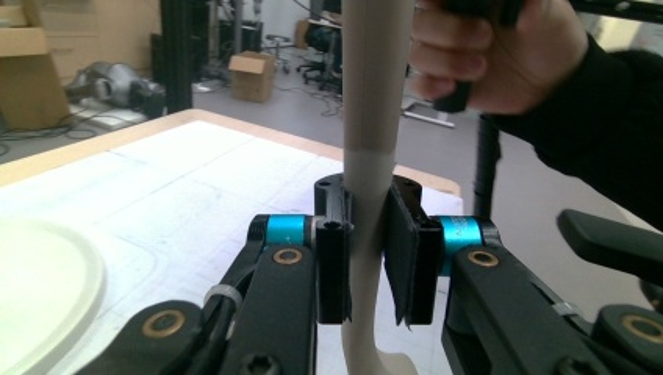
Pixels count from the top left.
### What's the depth of the point at (x=552, y=72) in this frame?
Options: 0.98 meters | 0.20 meters | 0.44 meters
0.20 meters

### What's the depth of the point at (x=89, y=225) in this frame?
Options: 0.34 meters | 0.17 meters
0.34 meters

### What's the depth of the point at (x=202, y=163) in this frame?
Options: 0.99 meters | 0.50 meters
0.50 meters

### What's the depth of the point at (x=141, y=91) in this frame?
Options: 1.33 meters | 2.19 meters
2.19 meters

### What's the depth of the point at (x=78, y=83) in this frame?
Options: 1.07 meters | 2.17 meters | 0.53 meters
2.17 meters

### What's the depth of the point at (x=521, y=194) in this frame?
Options: 1.36 meters | 2.09 meters
2.09 meters

### How far is the point at (x=78, y=83) to the point at (x=521, y=194)?
Options: 1.33 meters | 2.89 meters
2.89 meters

